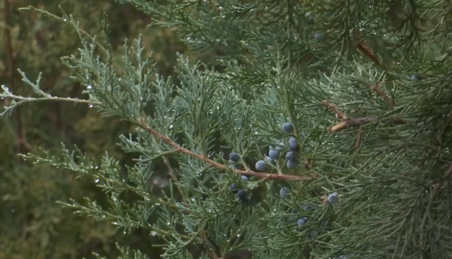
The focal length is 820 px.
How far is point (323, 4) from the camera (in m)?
0.383
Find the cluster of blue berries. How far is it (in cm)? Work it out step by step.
Location: (288, 154)
Edges: (287, 167), (291, 123)
Size in the image = sqrt((291 - 287)^2 + (167 - 123)^2) = 44 px
Physical size: about 2.4 cm
Depth = focal length * physical size / size in the image = 820 * 2.4 / 44 = 44.7 cm
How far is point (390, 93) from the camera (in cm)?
42.3
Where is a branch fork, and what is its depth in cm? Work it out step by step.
Location: (346, 119)
Edges: (322, 103), (375, 119)
Size in the image = sqrt((375 - 322)^2 + (119 - 103)^2) = 55 px
Physical size: about 2.8 cm
Depth = focal length * physical size / size in the image = 820 * 2.8 / 55 = 41.7 cm
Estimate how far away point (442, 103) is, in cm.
40.0
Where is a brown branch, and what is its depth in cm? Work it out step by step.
Location: (217, 164)
Edges: (138, 121), (310, 179)
Size in the image = sqrt((310 - 138)^2 + (179 - 121)^2) = 182 px
Physical size: about 10.2 cm
Depth = focal length * physical size / size in the image = 820 * 10.2 / 182 = 46.0 cm
